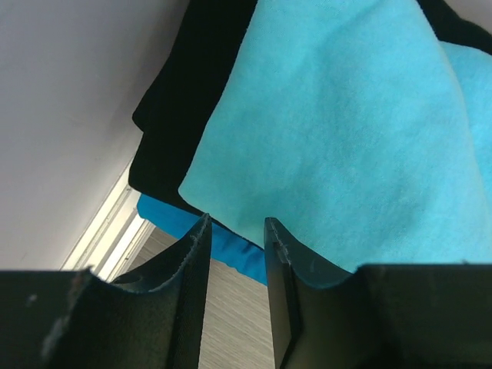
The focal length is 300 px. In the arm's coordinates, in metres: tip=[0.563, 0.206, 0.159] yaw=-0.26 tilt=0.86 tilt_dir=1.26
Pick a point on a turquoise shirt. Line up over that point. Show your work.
Turquoise shirt: pixel (346, 130)
Spot straight below the gripper: (238, 219)
Offset right in the picture ≈ 0.048 m
Offset up in the picture ≈ 0.044 m
Picture right, in the arm's axes = (cos(yaw), sin(yaw)) = (cos(-0.26), sin(-0.26)) = (0.966, -0.257)
Picture up, in the arm's axes = (-sin(yaw), cos(yaw)) = (0.257, 0.966)
Move = offset right × picture right + offset up × picture up = 0.048 × (0.966, -0.257) + 0.044 × (0.257, 0.966) = (0.058, 0.030) m
Goal = tip + move = (0.563, 0.206) + (0.058, 0.030) = (0.621, 0.236) m
Distance to move = √(0.058² + 0.030²) = 0.065 m
Lined up already (within 0.02 m)? 0.065 ≥ 0.02, so no
